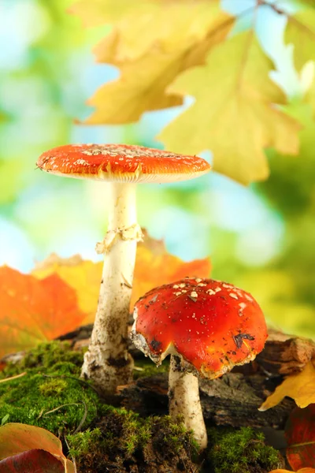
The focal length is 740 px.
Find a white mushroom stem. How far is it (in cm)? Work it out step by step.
Location: (114, 295)
Opposite edges: (105, 392), (125, 184)
Size in the image = sqrt((125 - 105)^2 + (392 - 184)^2) = 209 px
Real size: about 12.7 cm
Distance from the camera = focal length * real size / size in the image = 740 * 12.7 / 209 = 45.0 cm
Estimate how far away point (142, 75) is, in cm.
55.4
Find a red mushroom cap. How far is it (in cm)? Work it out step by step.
Location: (120, 163)
Opposite edges: (38, 158), (209, 168)
Size in the image = sqrt((209 - 38)^2 + (168 - 158)^2) = 171 px
Real size: about 9.0 cm
Distance from the camera = focal length * real size / size in the image = 740 * 9.0 / 171 = 38.9 cm
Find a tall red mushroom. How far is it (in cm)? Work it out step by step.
Location: (117, 239)
Opposite edges: (108, 392), (122, 144)
Size in the image = sqrt((122 - 108)^2 + (392 - 144)^2) = 248 px
Real size: about 14.7 cm
Distance from the camera = focal length * real size / size in the image = 740 * 14.7 / 248 = 43.9 cm
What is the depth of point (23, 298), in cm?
52.6
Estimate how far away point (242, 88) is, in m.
0.534
